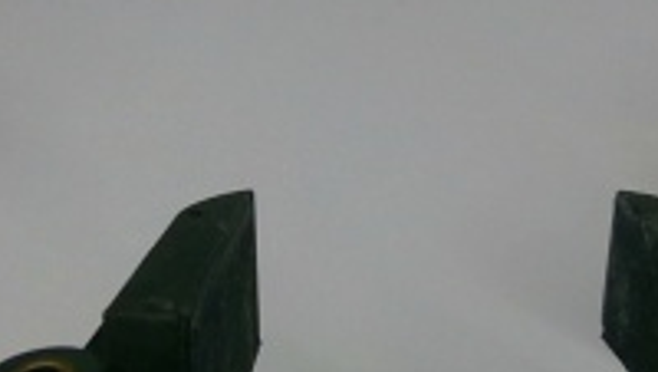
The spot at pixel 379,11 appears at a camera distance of 348 mm.
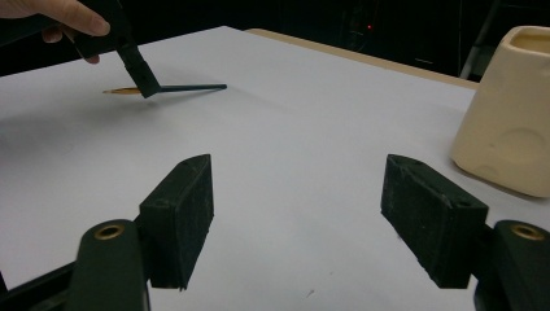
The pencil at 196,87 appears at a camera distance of 375 mm.
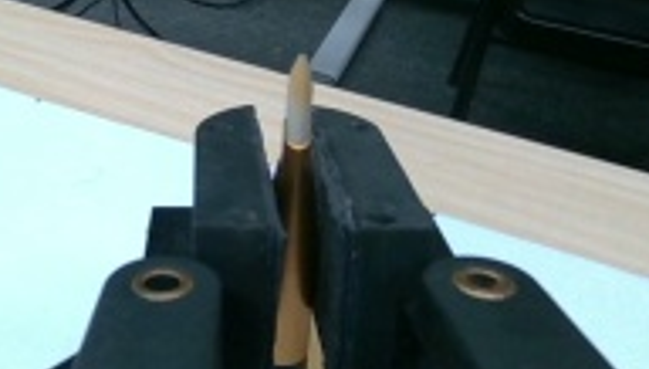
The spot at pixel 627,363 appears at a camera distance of 298 mm.
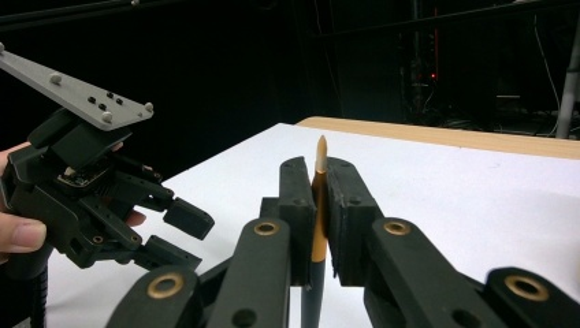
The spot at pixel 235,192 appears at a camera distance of 457 mm.
